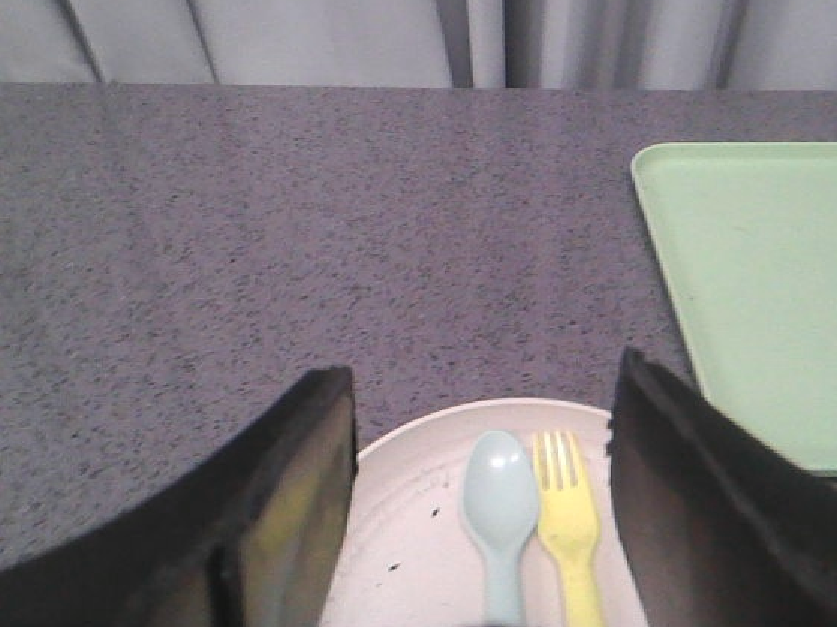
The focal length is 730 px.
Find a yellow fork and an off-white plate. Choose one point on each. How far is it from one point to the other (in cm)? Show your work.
Yellow fork: at (568, 515), depth ≈ 30.7 cm
Off-white plate: at (434, 515), depth ≈ 31.6 cm
Difference in the image plane ≈ 5.6 cm
Depth difference = 31.6 − 30.7 = 0.9 cm
Distance = √(difference in the image plane² + depth difference²) = √(5.6² + 0.9²) = 5.7 cm
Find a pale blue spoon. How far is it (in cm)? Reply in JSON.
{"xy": [500, 506], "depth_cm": 30.9}
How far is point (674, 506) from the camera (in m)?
0.092
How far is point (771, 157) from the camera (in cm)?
52.6
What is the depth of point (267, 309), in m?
0.410
